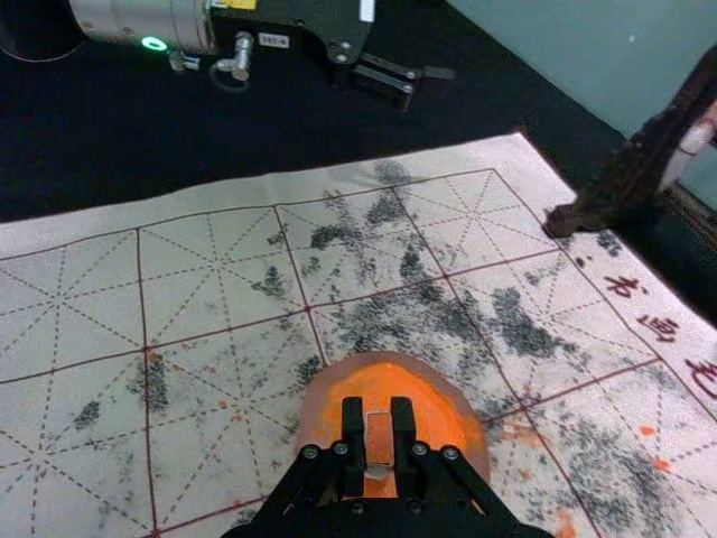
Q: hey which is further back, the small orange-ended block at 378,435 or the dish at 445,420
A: The dish is farther.
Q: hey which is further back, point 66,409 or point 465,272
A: Point 465,272 is farther.
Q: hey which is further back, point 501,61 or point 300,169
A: Point 501,61 is farther.
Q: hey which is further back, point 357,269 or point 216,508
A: Point 357,269 is farther.
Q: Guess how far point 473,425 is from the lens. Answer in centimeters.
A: 22.1 centimetres or so.
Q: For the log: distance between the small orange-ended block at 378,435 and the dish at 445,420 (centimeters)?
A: Close to 8.7 centimetres.
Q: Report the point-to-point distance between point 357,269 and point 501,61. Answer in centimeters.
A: Just about 38.0 centimetres.
